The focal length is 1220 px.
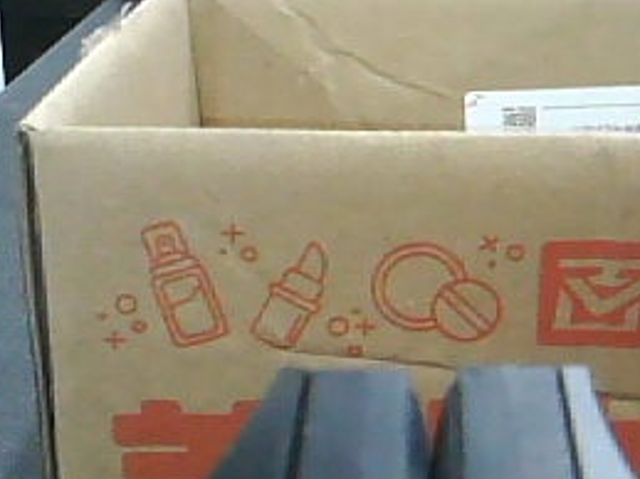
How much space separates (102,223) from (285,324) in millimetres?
40

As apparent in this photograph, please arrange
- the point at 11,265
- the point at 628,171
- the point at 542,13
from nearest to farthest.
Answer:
the point at 628,171 → the point at 542,13 → the point at 11,265

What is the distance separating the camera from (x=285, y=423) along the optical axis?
9.4 cm

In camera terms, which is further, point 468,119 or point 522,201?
point 468,119

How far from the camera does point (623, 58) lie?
0.36 m

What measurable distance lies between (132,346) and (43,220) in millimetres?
30

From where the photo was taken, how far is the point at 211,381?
24.9 cm

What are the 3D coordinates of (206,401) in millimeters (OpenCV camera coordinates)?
(-22, 32, 252)

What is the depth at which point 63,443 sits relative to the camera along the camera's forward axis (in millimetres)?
260

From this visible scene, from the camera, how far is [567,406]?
94 millimetres

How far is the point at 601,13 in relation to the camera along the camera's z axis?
361mm

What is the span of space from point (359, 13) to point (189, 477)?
0.531 feet

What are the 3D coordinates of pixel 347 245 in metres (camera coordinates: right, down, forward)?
(0.005, 0.001, 0.234)

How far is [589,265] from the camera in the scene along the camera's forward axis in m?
0.23

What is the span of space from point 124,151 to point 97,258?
2.3 centimetres

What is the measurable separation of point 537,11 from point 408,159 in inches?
6.12

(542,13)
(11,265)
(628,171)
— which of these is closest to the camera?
(628,171)

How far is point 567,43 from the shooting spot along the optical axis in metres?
0.36

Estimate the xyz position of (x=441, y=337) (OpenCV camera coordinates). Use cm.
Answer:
(2.3, 1.9, 23.9)

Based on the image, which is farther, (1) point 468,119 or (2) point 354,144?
(1) point 468,119

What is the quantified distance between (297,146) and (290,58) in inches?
5.97

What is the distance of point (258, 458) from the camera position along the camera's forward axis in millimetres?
91

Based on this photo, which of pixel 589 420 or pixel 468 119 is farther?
pixel 468 119
